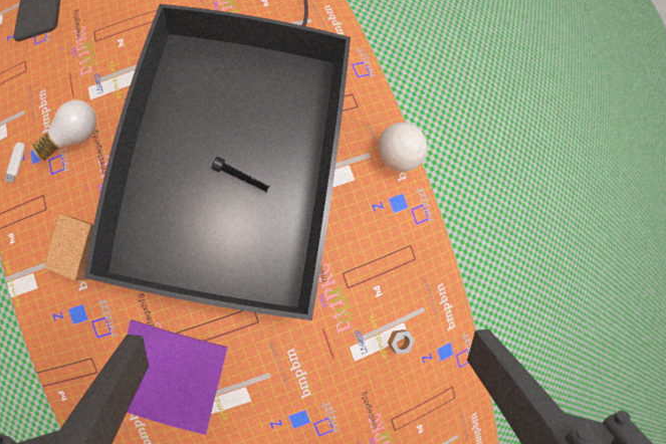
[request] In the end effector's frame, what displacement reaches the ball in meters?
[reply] 0.118 m right, 0.040 m up and 0.292 m forward.
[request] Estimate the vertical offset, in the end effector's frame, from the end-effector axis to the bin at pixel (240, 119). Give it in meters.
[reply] Around 0.066 m up, I think.
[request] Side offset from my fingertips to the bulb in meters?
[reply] 0.239 m left.
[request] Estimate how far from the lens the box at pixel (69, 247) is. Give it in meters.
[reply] 0.337 m.
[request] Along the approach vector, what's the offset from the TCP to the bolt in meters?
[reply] 0.298 m in the pointing direction.
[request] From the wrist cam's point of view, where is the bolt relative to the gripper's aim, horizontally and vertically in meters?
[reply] 0.057 m left and 0.008 m up should do it.
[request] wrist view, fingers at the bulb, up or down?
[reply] It has to go up to point at the bulb.
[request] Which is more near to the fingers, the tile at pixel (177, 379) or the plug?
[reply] Closer one's the tile.
